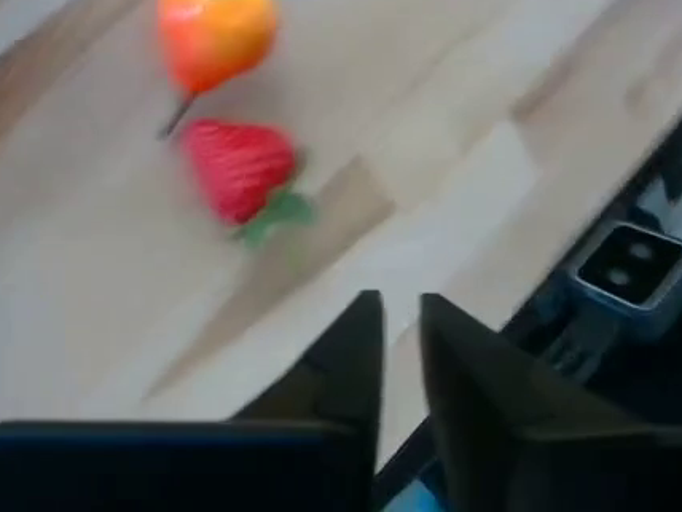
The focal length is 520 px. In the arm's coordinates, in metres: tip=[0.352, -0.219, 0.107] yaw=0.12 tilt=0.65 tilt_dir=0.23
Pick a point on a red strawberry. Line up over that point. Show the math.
Red strawberry: at (239, 166)
Going straight down, the gripper lands at: (225, 229)
Offset right in the picture ~ -0.005 m (as if seen from straight overhead; perspective puts the point's pixel right of the landing spot)
Offset up in the picture ~ 0.026 m
Picture right, in the arm's axes = (cos(yaw), sin(yaw)) = (cos(0.12), sin(0.12)) = (0.993, 0.120)
Picture up, in the arm's axes = (-sin(yaw), cos(yaw)) = (-0.120, 0.993)
Move = offset right * picture right + offset up * picture up = -0.005 * (0.993, 0.120) + 0.026 * (-0.120, 0.993) = (-0.008, 0.025) m
Goal = tip + move = (0.352, -0.219) + (-0.008, 0.025) = (0.344, -0.194) m
Length of the move = sqrt((-0.008)**2 + 0.025**2) = 0.026 m
Already lined up (within 0.02 m)? 0.026 >= 0.02, so no
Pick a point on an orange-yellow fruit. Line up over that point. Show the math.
Orange-yellow fruit: at (215, 21)
Going straight down, the gripper lands at: (225, 229)
Offset right in the picture ~ -0.009 m
Offset up in the picture ~ 0.064 m
Picture right, in the arm's axes = (cos(yaw), sin(yaw)) = (cos(0.12), sin(0.12)) = (0.993, 0.120)
Picture up, in the arm's axes = (-sin(yaw), cos(yaw)) = (-0.120, 0.993)
Move = offset right * picture right + offset up * picture up = -0.009 * (0.993, 0.120) + 0.064 * (-0.120, 0.993) = (-0.017, 0.062) m
Goal = tip + move = (0.352, -0.219) + (-0.017, 0.062) = (0.335, -0.157) m
Length of the move = sqrt((-0.017)**2 + 0.062**2) = 0.064 m
Already lined up (within 0.02 m)? 0.064 >= 0.02, so no
